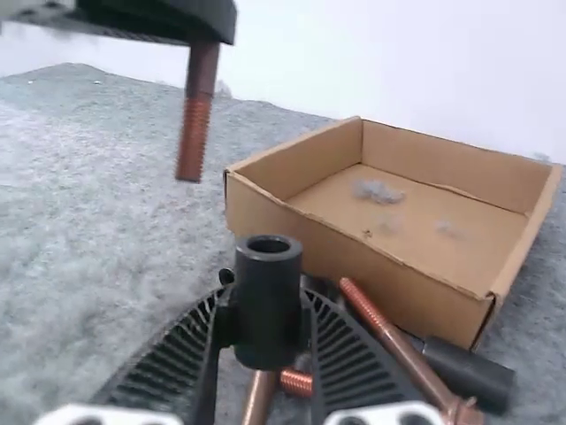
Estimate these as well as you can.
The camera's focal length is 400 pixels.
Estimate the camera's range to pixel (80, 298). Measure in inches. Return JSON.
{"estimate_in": 8.0}

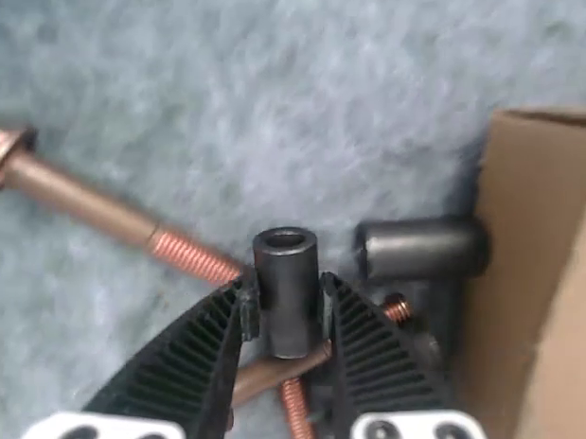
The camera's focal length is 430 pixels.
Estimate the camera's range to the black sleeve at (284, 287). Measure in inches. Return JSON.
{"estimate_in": 4.4}

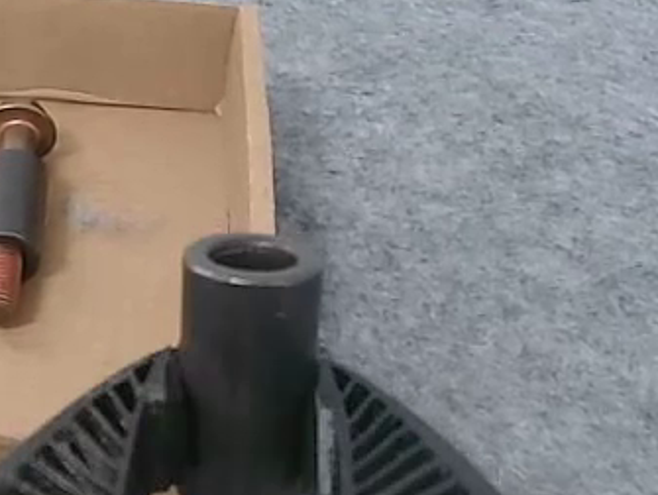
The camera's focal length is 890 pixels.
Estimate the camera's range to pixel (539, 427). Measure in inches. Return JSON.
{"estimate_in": 10.6}

